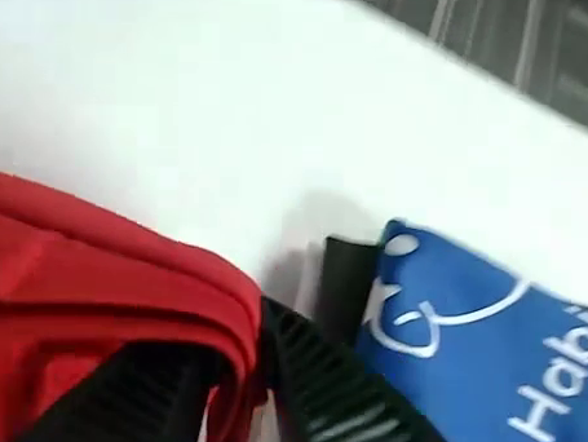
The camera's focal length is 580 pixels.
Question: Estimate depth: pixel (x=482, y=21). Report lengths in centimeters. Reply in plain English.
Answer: The z-distance from the camera to pixel (x=482, y=21) is 135.9 cm.

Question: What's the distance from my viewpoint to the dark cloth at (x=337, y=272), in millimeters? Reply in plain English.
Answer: Seen from the camera, the dark cloth at (x=337, y=272) lies at a depth of 240 mm.

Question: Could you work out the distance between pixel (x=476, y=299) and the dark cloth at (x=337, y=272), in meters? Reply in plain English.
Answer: Pixel (x=476, y=299) and the dark cloth at (x=337, y=272) sit about 0.054 m from each other.

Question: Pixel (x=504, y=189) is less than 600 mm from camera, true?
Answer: Yes.

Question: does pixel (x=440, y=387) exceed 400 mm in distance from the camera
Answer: No.

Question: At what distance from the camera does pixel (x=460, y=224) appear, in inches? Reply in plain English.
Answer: In this image, the depth of pixel (x=460, y=224) is roughly 12.3 in.

